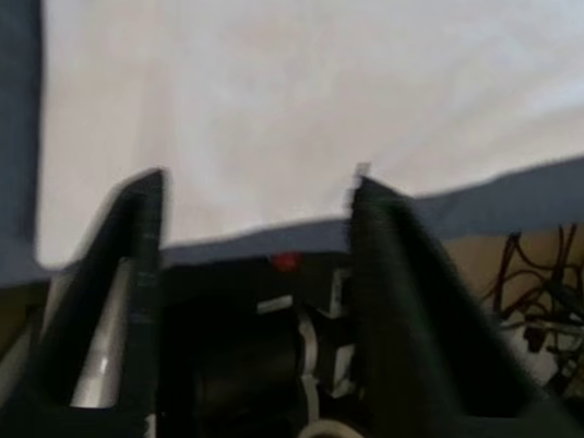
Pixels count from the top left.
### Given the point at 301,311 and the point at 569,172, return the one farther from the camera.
The point at 301,311

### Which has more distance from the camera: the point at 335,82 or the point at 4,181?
The point at 335,82

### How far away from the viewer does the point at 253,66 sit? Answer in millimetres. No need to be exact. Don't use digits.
One hundred ninety-six millimetres

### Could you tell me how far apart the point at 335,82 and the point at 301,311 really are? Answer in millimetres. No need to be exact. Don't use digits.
Five hundred four millimetres

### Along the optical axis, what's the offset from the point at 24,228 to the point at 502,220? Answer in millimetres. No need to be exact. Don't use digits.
One hundred fifty-three millimetres

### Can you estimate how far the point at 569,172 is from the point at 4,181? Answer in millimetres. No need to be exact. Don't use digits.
Two hundred sixty-one millimetres

